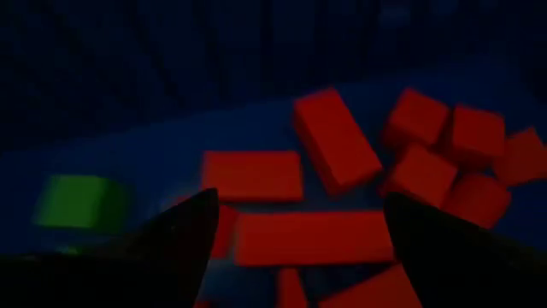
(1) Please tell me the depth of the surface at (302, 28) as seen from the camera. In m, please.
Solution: around 0.155 meters
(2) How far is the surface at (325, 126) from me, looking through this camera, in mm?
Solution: around 181 millimeters
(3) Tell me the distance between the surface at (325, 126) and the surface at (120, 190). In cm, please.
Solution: around 14.1 centimeters
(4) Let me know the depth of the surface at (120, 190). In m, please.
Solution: around 0.181 meters
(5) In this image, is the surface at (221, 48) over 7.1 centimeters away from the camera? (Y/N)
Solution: Y
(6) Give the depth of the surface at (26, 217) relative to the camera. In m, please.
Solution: around 0.194 meters
